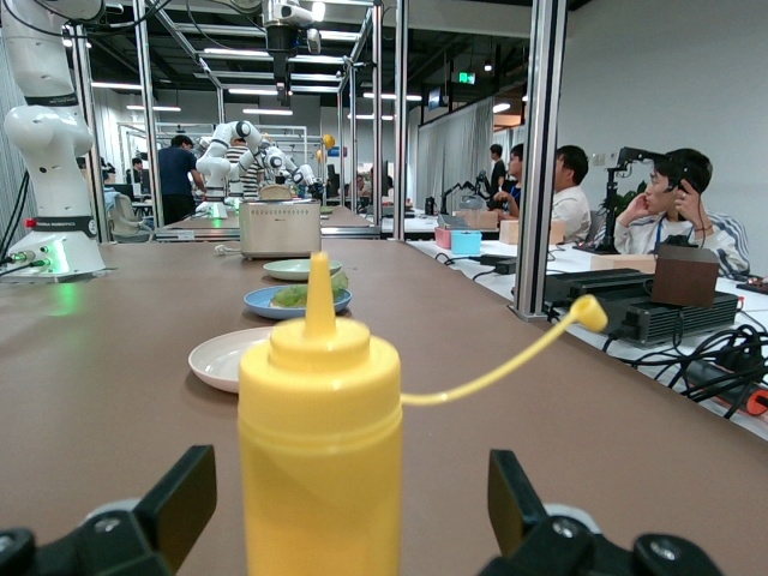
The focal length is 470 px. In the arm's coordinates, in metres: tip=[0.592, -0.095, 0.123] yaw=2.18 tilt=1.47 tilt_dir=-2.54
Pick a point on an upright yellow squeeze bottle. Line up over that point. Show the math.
Upright yellow squeeze bottle: pixel (318, 456)
Spot straight below the gripper: (356, 459)
Offset right in the image ≈ -0.012 m
Offset up in the image ≈ -0.008 m
Image right, in the arm's axes = (cos(yaw), sin(yaw)) = (cos(2.18), sin(2.18)) = (-0.572, 0.820)
Image up, in the arm's axes = (-sin(yaw), cos(yaw)) = (-0.820, -0.572)
Move = offset right × image right + offset up × image up = -0.012 × (-0.572, 0.820) + (-0.008) × (-0.820, -0.572) = (0.013, -0.005) m
New position = tip + move = (0.592, -0.095) + (0.013, -0.005) = (0.605, -0.100) m
Distance to move = √(0.013² + (-0.005)²) = 0.014 m
Lined up to begin with (within 0.02 m)? 0.014 < 0.02, so yes
